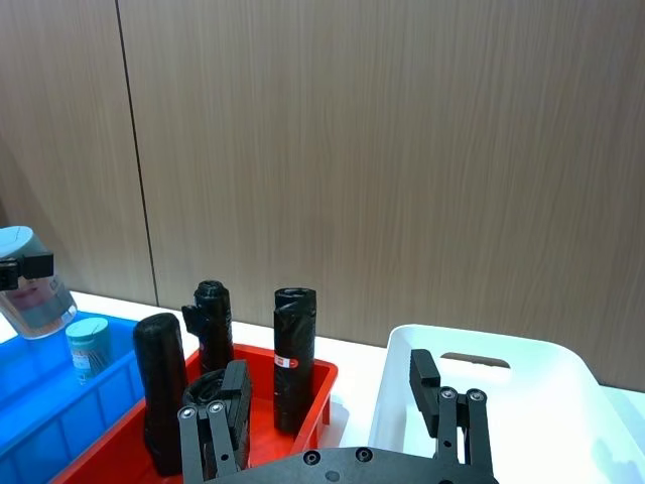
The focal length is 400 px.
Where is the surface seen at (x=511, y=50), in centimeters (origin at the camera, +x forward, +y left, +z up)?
(44.5, -21.6, 21.7)

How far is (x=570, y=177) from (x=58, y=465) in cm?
63.9

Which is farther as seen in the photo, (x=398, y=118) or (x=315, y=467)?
(x=398, y=118)

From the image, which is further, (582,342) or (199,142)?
(199,142)

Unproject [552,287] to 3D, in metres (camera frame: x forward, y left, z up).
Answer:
(0.519, -0.306, -0.060)

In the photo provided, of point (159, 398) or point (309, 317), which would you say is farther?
point (309, 317)

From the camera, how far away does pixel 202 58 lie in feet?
1.88

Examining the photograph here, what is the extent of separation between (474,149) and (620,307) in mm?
274

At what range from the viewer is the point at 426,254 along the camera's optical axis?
56.0 cm

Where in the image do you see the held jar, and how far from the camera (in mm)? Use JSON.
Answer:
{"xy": [30, 287], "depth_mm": 296}

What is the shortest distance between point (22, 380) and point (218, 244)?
316 millimetres

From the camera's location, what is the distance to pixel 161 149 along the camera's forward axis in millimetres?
641

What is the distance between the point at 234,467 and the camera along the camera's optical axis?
12.0cm

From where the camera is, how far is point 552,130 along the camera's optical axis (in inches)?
18.02

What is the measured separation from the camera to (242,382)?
0.15m

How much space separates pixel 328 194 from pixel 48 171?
533 millimetres

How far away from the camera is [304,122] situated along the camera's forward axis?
1.817 feet

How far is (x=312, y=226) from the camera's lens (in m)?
0.60
